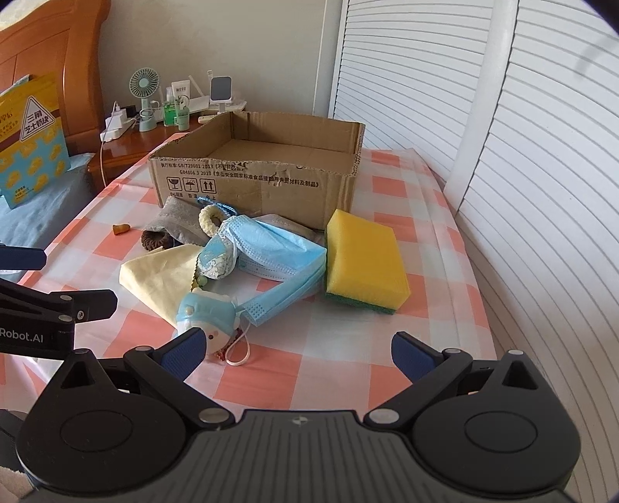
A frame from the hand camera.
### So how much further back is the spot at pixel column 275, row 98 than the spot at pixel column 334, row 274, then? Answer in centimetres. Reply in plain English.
Around 73.8 centimeters deeper.

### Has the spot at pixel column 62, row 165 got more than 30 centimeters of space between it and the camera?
Yep

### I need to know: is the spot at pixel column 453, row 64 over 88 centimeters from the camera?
Nope

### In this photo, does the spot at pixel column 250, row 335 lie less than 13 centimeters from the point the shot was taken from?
Nope

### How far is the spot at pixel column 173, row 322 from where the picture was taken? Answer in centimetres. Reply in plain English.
Looks like 22.1 centimeters.

